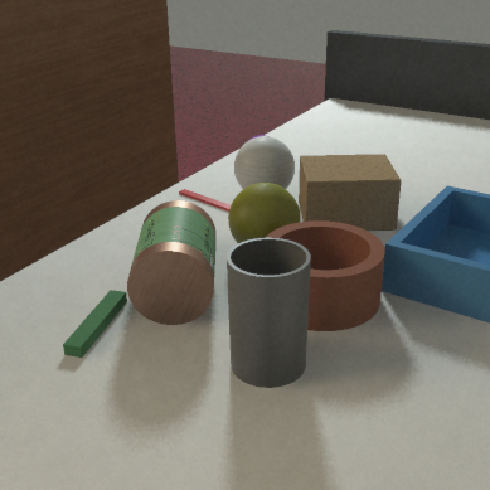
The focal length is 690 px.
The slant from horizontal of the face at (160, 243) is 12°.
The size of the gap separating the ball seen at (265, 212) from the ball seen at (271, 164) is 6.7cm.
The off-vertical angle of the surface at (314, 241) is 0°.
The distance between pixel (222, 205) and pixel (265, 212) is 14.2cm.
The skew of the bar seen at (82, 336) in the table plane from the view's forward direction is 16°.
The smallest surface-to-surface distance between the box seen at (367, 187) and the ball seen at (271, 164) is 0.9cm.
